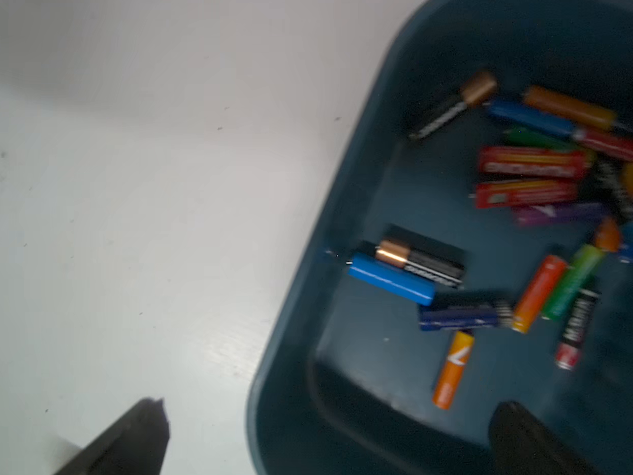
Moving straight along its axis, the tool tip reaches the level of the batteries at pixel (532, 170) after 4.3 in.
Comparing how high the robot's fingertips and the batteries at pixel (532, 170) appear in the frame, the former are lower.
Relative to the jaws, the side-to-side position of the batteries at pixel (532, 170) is 4.3 in right.
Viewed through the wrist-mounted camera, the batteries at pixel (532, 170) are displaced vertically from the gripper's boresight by 1.3 in up.
